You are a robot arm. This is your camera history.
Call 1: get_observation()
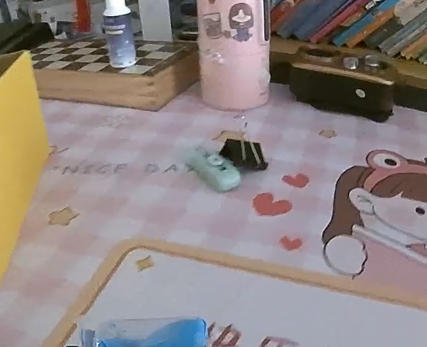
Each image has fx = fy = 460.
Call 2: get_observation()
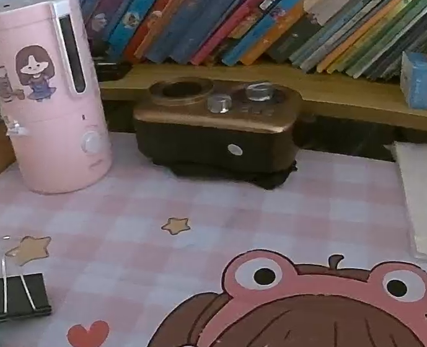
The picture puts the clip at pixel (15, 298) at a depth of 0.252 meters.
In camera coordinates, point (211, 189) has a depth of 0.371 meters.
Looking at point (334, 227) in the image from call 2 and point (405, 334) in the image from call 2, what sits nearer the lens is point (405, 334) in the image from call 2.
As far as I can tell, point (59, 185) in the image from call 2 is 0.374 meters from the camera.
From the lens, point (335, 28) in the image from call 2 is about 0.449 meters away.
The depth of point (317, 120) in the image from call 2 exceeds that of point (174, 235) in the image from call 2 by 0.099 meters.
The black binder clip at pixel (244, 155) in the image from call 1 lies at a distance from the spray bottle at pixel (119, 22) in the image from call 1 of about 0.243 meters.
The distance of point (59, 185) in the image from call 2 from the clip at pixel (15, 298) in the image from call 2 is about 0.139 meters.
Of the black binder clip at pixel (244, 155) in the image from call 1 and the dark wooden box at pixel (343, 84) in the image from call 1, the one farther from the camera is the dark wooden box.
